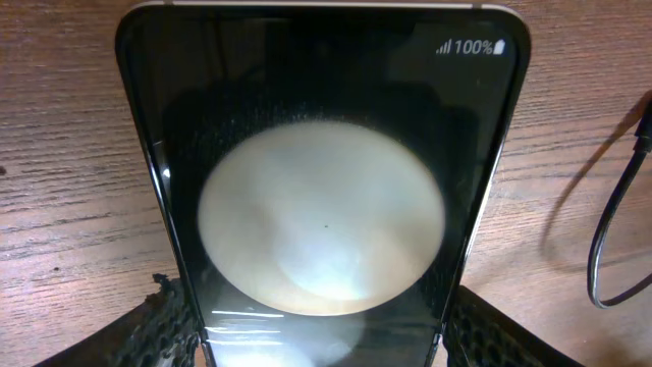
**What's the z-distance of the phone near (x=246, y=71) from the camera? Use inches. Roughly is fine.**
2

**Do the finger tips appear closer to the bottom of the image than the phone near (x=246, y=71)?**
yes

